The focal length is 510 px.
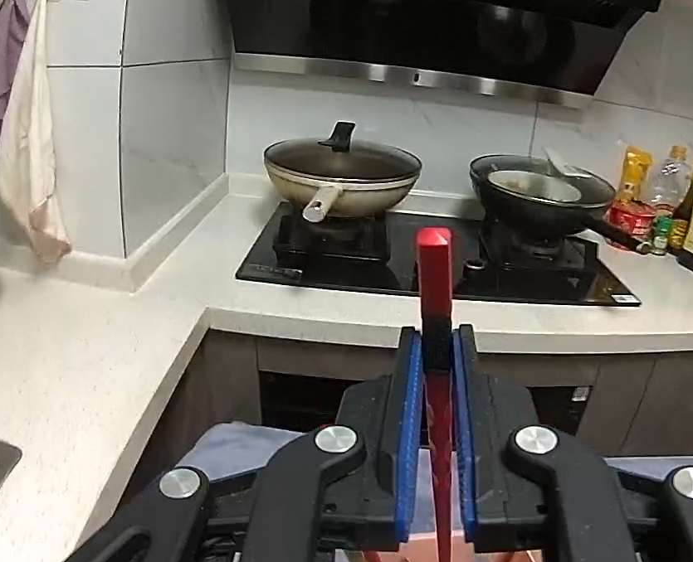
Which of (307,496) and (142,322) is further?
(142,322)

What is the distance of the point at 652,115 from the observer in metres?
1.158

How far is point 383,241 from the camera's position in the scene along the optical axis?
3.413 ft

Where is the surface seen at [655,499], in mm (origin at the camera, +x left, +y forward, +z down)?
(-46, 64, 36)

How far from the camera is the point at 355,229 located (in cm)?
104.6

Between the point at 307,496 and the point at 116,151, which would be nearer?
the point at 307,496

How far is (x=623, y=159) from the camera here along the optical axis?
3.993 feet

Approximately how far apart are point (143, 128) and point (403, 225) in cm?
64.3

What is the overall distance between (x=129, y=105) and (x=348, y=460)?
777 millimetres

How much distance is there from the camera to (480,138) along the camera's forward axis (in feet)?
4.017

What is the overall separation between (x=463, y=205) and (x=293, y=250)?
0.517m

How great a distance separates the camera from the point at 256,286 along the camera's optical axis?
86.9cm

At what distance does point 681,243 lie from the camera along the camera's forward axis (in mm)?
1088

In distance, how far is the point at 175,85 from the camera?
0.876 metres

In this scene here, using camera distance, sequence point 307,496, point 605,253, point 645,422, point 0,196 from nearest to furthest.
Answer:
point 307,496
point 0,196
point 645,422
point 605,253

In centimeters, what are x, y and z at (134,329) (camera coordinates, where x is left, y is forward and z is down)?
(31.3, 70.4, 7.8)

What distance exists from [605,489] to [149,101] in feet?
2.854

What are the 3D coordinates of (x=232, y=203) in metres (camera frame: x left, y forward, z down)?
(0.287, 1.247, -0.186)

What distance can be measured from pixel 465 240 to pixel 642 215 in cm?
46.5

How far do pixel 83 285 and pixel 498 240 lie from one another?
2.719 ft

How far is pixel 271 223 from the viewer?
1124 mm

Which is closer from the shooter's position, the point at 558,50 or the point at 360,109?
the point at 558,50

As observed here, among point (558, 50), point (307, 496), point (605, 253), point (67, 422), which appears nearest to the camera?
point (307, 496)
